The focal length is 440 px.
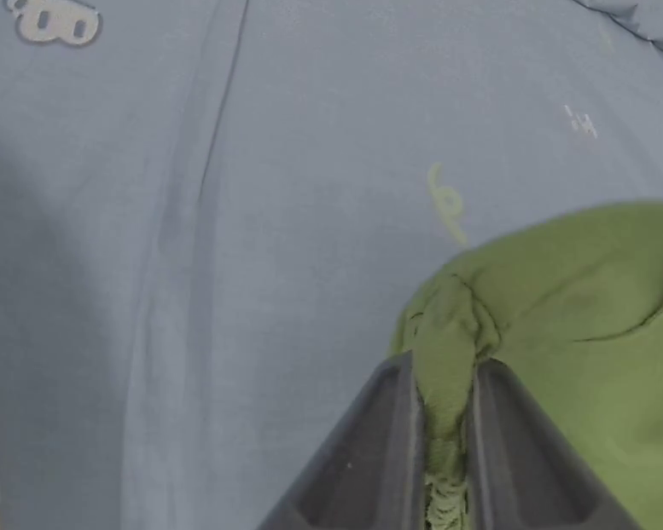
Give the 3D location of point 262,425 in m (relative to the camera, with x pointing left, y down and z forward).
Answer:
(0.029, 0.066, 0.188)

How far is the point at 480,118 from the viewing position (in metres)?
0.292

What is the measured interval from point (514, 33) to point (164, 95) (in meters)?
0.320

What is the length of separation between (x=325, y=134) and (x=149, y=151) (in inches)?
3.60

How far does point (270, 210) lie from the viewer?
0.214 meters

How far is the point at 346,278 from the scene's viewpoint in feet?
0.725

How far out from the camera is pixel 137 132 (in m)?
0.195

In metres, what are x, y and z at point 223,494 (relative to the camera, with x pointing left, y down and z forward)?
(0.044, 0.090, 0.175)

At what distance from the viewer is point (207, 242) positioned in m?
0.199

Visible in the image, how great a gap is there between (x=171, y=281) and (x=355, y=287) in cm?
8.4

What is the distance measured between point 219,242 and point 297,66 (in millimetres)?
113

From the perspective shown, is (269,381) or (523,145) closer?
(269,381)

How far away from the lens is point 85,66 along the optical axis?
7.48 inches

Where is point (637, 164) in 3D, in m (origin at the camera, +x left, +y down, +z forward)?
(-0.312, -0.089, 0.376)

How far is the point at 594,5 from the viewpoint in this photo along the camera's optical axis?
1.476 feet

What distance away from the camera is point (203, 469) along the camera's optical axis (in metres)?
0.175

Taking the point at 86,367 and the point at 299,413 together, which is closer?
the point at 86,367

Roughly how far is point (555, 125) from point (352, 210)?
221 mm

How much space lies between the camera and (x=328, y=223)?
225mm

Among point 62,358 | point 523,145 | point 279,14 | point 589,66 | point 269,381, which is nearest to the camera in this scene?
point 62,358

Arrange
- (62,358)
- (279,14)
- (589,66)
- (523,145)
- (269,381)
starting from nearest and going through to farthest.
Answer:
(62,358) → (269,381) → (279,14) → (523,145) → (589,66)

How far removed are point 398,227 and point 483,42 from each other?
204mm

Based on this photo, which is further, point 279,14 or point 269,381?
point 279,14
